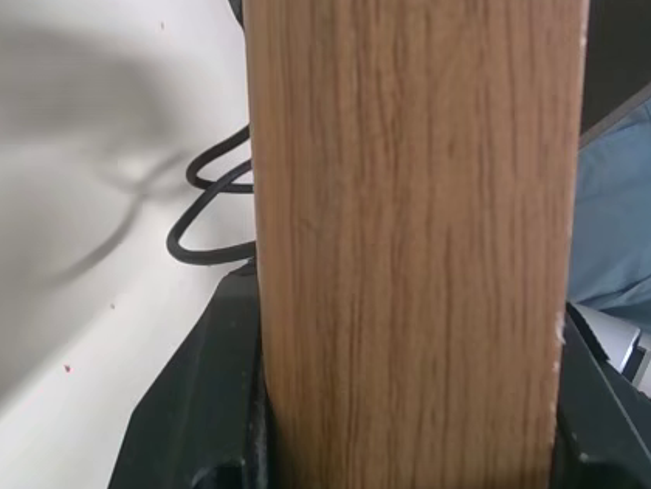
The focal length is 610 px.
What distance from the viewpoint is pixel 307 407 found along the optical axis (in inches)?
2.39

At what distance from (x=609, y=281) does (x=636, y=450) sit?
2.602 ft

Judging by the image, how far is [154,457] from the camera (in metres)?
0.059

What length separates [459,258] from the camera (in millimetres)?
58

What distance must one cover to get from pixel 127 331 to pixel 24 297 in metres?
0.059

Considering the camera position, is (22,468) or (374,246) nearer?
(374,246)

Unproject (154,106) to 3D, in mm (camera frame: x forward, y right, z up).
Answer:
(354, -100, 81)

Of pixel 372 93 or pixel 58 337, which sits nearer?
pixel 372 93

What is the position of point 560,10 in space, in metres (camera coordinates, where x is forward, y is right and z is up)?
(0.055, 0.021, 0.021)

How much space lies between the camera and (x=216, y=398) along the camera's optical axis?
0.064m

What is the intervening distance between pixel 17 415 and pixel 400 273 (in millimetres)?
182

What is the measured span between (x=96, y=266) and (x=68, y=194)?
0.107 ft

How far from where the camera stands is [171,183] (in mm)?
345

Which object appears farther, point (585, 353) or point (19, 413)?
point (19, 413)

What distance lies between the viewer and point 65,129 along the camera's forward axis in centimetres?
27.0

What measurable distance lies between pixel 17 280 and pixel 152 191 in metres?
0.118

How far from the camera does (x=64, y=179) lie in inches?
10.15

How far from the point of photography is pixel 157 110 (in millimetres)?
356

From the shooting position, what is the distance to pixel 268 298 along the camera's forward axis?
0.204 feet

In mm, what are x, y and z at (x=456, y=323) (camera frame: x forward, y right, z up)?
(58, 12, -7)

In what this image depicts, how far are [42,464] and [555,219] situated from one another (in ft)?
0.645
